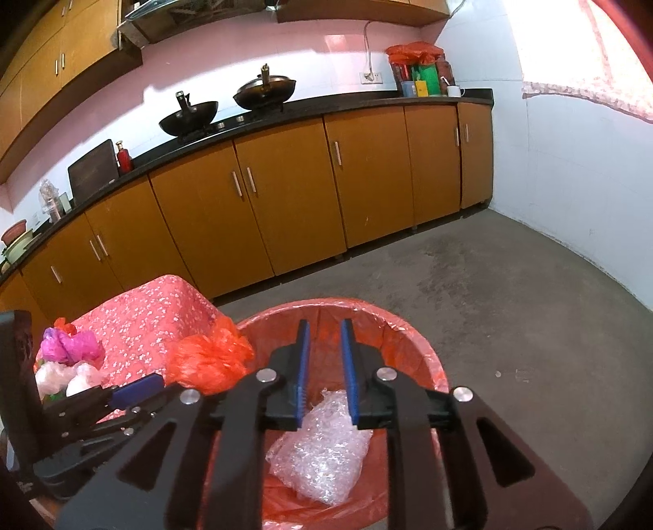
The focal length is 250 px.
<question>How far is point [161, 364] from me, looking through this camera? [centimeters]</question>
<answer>26.4cm</answer>
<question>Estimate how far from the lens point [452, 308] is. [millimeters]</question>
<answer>874mm</answer>
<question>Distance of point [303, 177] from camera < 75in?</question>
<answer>Yep</answer>
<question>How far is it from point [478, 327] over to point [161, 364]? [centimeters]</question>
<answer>92.5cm</answer>
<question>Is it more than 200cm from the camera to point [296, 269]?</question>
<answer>Nope</answer>
